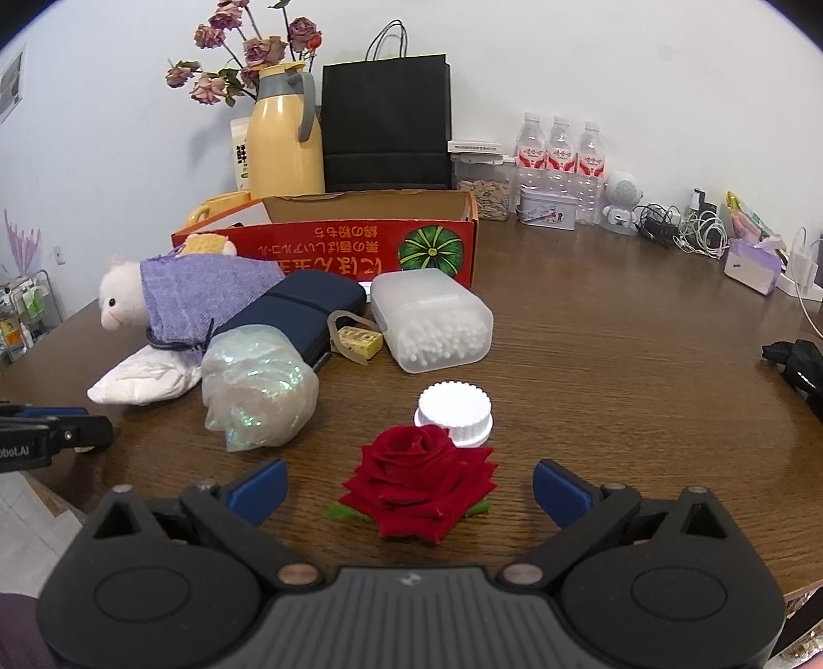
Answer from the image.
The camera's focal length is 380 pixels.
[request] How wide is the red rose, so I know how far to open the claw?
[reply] 4.8 cm
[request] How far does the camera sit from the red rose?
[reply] 13.5 cm
